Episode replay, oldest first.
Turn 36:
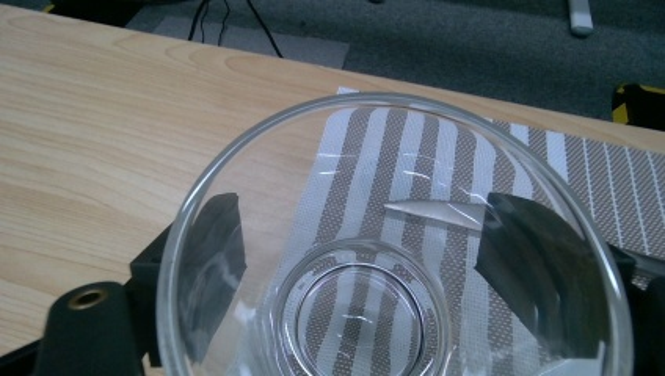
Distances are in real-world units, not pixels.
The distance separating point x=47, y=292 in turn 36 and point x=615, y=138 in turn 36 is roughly three hundred thirty-nine millimetres.
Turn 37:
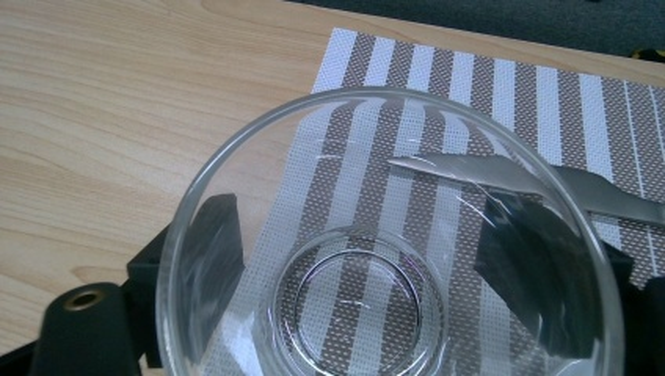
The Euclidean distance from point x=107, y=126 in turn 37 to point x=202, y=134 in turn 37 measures fifty millimetres.
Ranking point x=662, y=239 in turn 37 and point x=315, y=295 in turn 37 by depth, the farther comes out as point x=662, y=239 in turn 37.
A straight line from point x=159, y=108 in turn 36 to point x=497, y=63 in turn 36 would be one thousand two hundred eighty-one millimetres long.
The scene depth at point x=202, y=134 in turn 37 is one hundred seventy-one millimetres.
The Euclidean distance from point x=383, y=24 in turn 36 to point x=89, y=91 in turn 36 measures one thousand two hundred seventy-six millimetres.
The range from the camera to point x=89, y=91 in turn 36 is two hundred thirty-four millimetres.
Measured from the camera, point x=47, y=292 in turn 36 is one hundred sixty-eight millimetres away.
